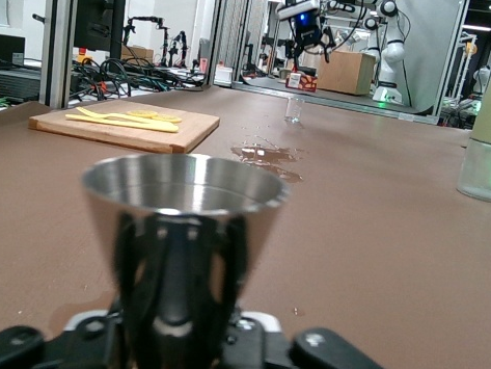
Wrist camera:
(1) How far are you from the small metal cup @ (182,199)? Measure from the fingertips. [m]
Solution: 0.048 m
